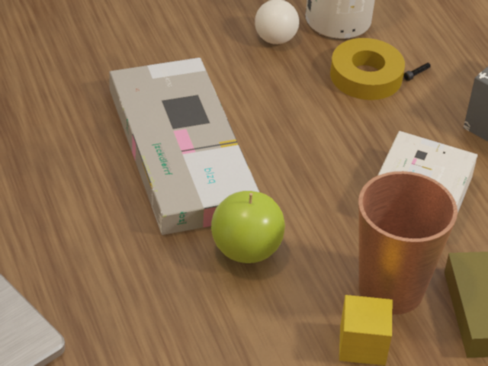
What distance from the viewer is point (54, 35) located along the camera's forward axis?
1353mm

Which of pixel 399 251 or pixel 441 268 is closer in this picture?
pixel 399 251

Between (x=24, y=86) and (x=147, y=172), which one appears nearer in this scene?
(x=147, y=172)

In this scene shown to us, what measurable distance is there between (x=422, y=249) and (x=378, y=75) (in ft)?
0.960

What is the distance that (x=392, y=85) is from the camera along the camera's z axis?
1.310 meters

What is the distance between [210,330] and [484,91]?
346 mm

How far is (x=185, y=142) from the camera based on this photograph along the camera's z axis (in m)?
1.221

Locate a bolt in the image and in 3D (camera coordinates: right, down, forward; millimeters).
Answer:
(415, 72), at (165, -106, 1336)

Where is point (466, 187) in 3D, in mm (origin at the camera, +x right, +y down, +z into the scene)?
(194, 4, 1219)

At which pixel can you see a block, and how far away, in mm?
(365, 330), 1064 mm

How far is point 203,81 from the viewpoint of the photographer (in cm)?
128.1

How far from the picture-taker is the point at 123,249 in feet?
3.801

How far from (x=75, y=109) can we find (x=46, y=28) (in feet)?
0.401

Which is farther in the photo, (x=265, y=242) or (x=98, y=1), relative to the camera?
(x=98, y=1)

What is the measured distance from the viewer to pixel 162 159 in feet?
3.948

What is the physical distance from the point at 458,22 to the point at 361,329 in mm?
456

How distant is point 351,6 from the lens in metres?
1.343

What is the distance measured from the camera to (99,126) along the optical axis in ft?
4.147

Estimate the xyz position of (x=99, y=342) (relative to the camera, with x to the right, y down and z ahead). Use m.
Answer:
(-0.113, 0.125, 1.087)
